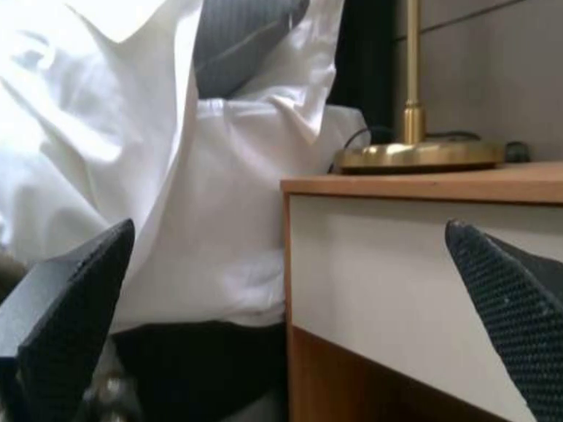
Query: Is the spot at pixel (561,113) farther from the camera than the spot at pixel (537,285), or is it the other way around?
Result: The spot at pixel (561,113)
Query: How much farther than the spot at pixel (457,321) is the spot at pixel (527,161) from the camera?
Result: About 22.7 cm
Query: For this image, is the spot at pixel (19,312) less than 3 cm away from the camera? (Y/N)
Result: N
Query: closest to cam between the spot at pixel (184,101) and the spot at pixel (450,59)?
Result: The spot at pixel (184,101)
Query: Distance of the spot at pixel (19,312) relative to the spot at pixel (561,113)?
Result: About 70.6 cm
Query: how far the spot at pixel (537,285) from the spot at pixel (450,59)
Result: About 68.4 cm
